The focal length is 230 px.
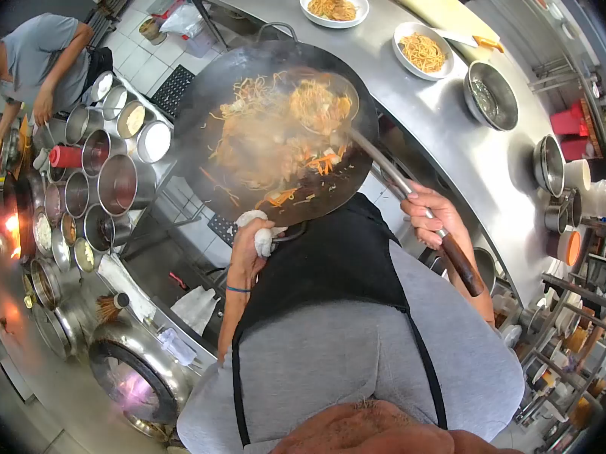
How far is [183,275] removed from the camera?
90.2 centimetres

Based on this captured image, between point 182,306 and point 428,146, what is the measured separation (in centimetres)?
91.4

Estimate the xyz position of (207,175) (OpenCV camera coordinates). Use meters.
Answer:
(-0.201, -0.109, 0.458)

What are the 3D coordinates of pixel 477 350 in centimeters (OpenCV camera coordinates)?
(18.2, 13.0, 16.6)

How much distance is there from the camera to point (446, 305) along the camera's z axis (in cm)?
22.5

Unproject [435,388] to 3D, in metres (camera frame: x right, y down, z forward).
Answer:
(0.116, 0.142, 0.143)

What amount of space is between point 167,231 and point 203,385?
1249 mm

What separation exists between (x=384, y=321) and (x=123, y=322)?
92.0 centimetres

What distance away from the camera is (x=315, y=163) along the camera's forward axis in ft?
1.67

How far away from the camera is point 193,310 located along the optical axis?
72.4 centimetres

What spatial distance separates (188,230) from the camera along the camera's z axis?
1419mm

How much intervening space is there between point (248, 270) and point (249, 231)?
7.3 centimetres

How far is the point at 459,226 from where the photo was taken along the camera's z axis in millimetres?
310

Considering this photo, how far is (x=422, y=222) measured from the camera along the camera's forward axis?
332mm

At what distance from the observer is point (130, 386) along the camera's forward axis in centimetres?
61.3

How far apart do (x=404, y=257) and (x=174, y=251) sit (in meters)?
1.10

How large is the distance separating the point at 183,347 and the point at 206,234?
0.91 metres

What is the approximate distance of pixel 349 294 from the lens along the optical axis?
0.26 meters
